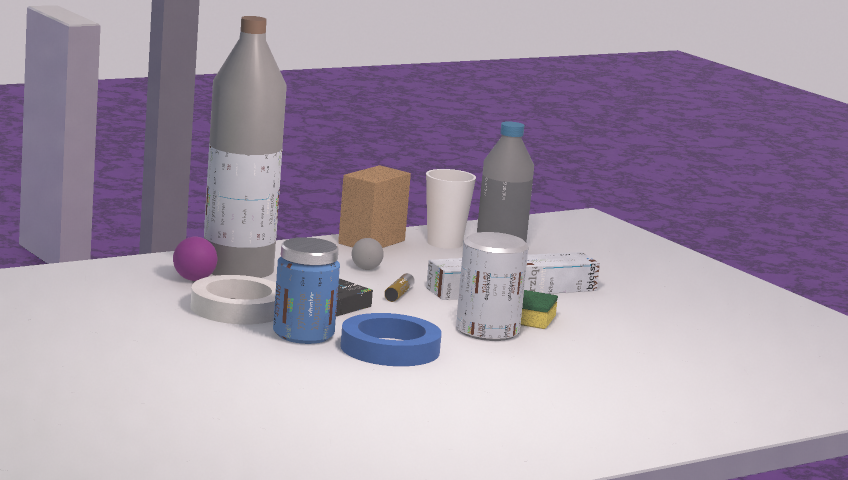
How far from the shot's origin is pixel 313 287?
2321mm

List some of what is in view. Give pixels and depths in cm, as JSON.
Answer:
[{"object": "bottle", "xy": [507, 185], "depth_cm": 270.8}, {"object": "box", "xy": [374, 206], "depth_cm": 269.2}]

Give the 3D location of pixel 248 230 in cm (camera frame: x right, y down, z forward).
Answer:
(-21.1, -1.1, 253.6)

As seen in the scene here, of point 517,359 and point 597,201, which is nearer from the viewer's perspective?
point 517,359

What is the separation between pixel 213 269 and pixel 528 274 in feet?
1.258

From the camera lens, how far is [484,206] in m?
2.731

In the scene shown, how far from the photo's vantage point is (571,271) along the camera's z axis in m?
2.606

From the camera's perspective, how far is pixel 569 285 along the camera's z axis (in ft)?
8.564

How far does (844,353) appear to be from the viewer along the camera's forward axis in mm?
2476

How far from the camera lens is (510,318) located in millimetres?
2406

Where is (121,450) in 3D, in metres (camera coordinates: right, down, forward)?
(-0.287, 0.200, 2.005)

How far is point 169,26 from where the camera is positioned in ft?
15.335

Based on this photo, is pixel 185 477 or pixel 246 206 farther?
pixel 246 206

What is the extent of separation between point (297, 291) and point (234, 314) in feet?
0.334

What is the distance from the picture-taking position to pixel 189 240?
8.242ft

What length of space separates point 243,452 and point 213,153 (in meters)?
0.593

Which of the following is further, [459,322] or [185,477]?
[459,322]

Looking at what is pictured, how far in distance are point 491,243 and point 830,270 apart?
3591 millimetres
